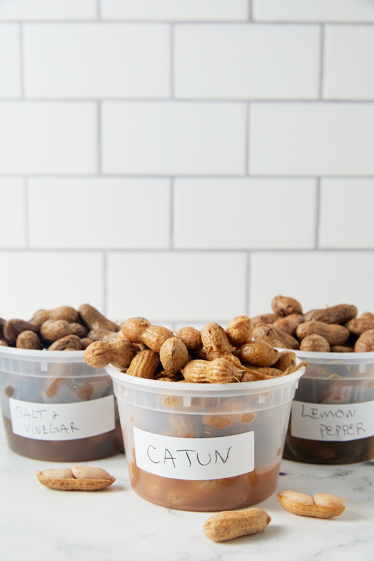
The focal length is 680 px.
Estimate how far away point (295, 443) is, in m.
0.470
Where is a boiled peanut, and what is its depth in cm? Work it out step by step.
Position in the image: (76, 478)
Edge pixels: (37, 478), (115, 479)
Apparent size = √((115 - 37)² + (479 - 478)²) = 78 px
Physical size ≈ 4.8 cm
Distance from the camera = focal length × physical size / apparent size = 680 × 4.8 / 78 = 41.8 cm
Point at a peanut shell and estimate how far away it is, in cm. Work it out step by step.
Position in the image: (235, 524)
Edge pixels: (203, 530), (270, 517)
Apparent size = √((270 - 203)² + (530 - 517)²) = 68 px
Physical size ≈ 3.7 cm
Distance from the camera = focal length × physical size / apparent size = 680 × 3.7 / 68 = 37.0 cm
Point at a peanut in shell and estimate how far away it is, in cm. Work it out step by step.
Position in the image: (312, 504)
Edge pixels: (278, 500), (345, 508)
Apparent size = √((345 - 278)² + (508 - 500)²) = 67 px
Physical size ≈ 3.9 cm
Distance from the camera = focal length × physical size / apparent size = 680 × 3.9 / 67 = 39.6 cm
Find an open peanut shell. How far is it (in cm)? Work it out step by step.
Position in the image: (74, 483)
Edge pixels: (39, 481), (113, 482)
Apparent size = √((113 - 39)² + (482 - 481)²) = 74 px
Physical size ≈ 4.6 cm
Distance from the camera = focal length × physical size / apparent size = 680 × 4.6 / 74 = 42.3 cm
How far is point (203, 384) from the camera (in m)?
0.385
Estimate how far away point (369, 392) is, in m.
0.462
